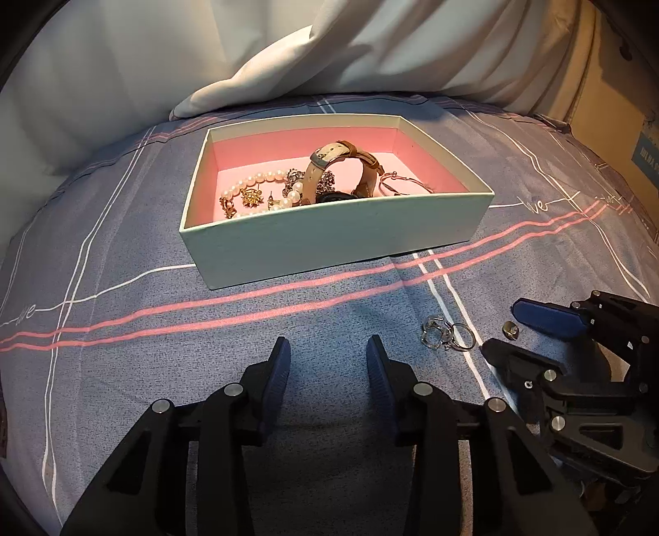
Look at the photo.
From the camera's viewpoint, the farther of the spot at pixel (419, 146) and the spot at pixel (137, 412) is the spot at pixel (419, 146).
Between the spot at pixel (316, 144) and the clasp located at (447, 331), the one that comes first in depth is the clasp located at (447, 331).
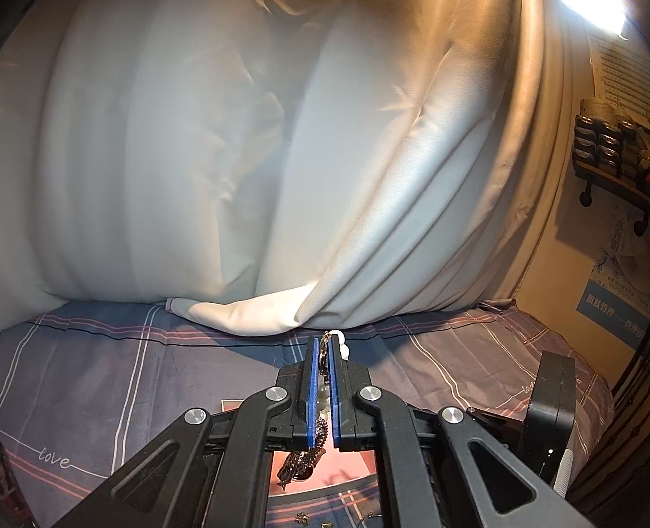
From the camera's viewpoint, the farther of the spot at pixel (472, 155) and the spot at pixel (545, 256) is the spot at pixel (545, 256).
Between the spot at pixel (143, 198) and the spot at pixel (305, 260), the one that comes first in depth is the spot at pixel (143, 198).
